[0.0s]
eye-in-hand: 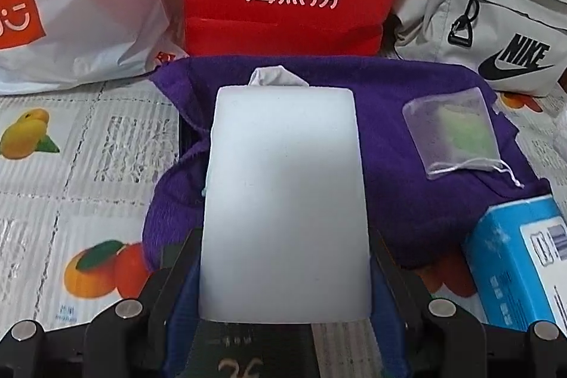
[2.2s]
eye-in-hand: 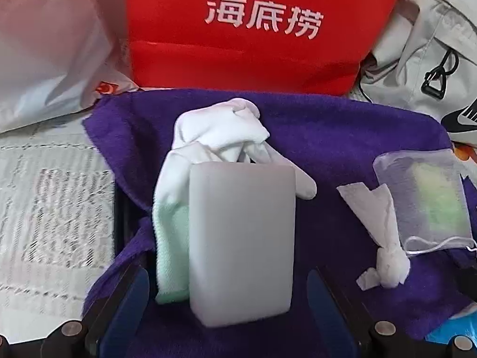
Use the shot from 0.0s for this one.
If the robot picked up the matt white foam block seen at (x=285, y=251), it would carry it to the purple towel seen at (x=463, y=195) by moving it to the right in the frame.
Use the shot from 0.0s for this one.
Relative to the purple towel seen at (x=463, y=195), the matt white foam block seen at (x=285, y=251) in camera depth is closer.
